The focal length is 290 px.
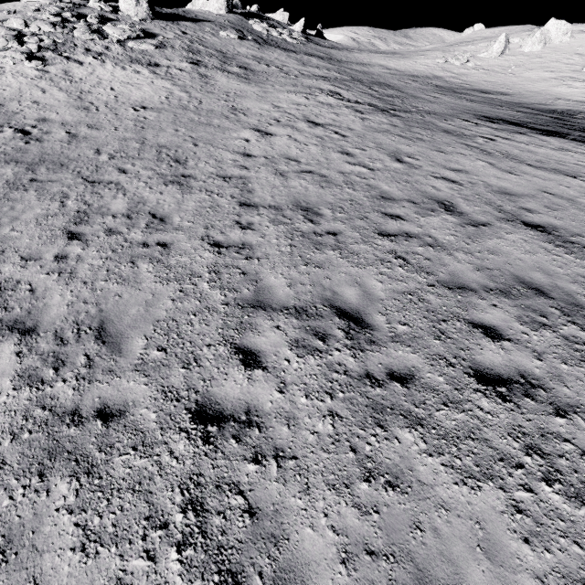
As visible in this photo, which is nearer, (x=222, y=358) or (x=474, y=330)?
(x=222, y=358)

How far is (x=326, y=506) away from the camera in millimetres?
3201

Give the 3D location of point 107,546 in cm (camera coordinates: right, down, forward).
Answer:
(-187, 256, 295)

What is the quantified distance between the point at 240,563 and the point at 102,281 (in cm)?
535

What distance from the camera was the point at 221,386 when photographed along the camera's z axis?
425cm

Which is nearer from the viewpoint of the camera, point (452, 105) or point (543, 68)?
point (452, 105)

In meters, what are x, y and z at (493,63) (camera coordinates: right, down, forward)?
(25.70, -29.33, 37.47)

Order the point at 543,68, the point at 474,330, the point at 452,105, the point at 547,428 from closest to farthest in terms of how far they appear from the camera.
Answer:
the point at 547,428 → the point at 474,330 → the point at 452,105 → the point at 543,68

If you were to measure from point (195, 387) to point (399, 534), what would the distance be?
119 inches

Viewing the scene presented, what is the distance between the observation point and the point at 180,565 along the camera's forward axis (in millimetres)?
2846

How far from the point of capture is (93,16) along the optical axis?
2566 cm

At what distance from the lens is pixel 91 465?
3479 mm

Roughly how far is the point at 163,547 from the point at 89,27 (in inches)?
1398

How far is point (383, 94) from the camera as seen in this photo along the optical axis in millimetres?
21562

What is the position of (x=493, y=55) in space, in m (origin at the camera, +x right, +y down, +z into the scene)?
(26.24, -31.02, 38.25)

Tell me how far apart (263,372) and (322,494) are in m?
1.74

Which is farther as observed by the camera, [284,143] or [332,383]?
[284,143]

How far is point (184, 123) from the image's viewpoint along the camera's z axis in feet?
46.4

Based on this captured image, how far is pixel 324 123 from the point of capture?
14.9 m

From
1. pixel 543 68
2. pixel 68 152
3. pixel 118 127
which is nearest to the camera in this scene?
pixel 68 152

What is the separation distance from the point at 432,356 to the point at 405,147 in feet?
36.4

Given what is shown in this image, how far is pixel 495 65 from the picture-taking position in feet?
121

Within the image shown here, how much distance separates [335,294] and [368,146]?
957 centimetres
